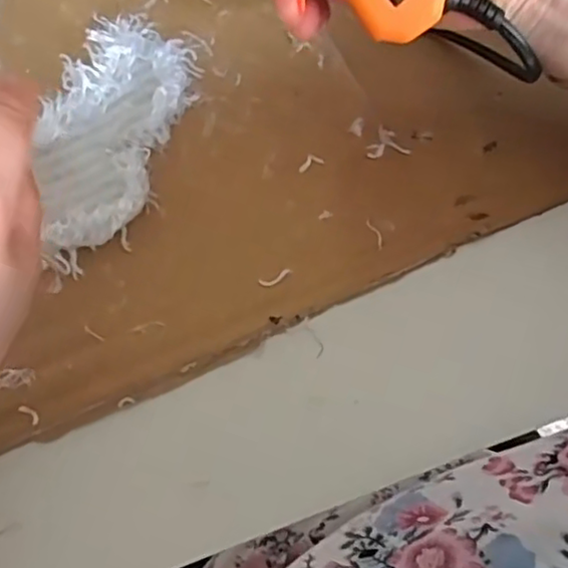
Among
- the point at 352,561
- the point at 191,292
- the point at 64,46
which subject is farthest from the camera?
the point at 64,46

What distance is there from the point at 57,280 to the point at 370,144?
155 mm

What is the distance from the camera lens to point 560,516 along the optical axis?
8.47 inches

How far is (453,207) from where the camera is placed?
0.31 metres

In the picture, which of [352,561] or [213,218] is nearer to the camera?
[352,561]

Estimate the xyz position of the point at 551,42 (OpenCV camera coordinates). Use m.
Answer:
(0.108, -0.098, 0.275)

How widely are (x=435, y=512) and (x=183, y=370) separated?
111mm

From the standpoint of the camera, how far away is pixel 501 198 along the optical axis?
0.32 metres

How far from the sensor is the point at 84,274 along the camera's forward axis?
11.06 inches

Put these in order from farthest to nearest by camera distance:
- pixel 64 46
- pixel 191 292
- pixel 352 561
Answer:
pixel 64 46
pixel 191 292
pixel 352 561

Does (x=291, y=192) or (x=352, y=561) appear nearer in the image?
(x=352, y=561)

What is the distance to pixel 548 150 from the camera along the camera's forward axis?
0.33 meters

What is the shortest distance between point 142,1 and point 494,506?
0.914 ft

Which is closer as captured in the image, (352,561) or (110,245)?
(352,561)

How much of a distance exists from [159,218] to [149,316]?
0.04m

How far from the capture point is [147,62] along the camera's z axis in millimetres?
313

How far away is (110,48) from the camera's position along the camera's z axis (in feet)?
1.01

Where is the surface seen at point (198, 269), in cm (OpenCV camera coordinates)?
(-3.7, -0.6, 28.8)

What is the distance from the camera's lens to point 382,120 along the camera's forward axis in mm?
322

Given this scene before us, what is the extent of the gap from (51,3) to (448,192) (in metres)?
0.22

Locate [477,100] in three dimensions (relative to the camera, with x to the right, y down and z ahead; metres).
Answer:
(0.094, -0.089, 0.329)

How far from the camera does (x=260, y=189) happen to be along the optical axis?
301 mm

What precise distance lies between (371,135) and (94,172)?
0.425ft
